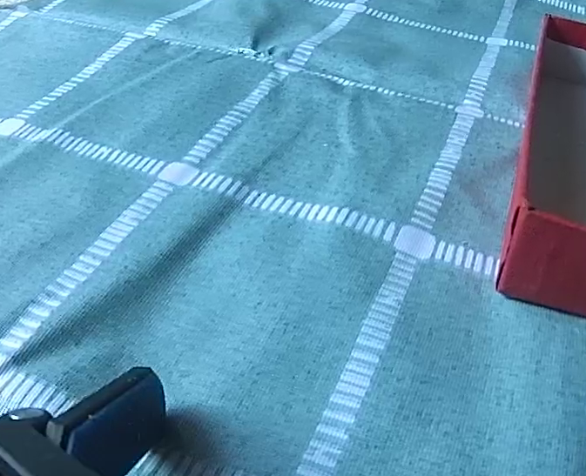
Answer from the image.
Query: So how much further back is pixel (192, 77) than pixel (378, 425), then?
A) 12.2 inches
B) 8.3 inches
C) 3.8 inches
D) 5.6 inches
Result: D
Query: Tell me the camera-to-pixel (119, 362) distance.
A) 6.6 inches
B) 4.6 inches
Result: A
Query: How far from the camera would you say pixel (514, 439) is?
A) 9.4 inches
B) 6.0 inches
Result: B
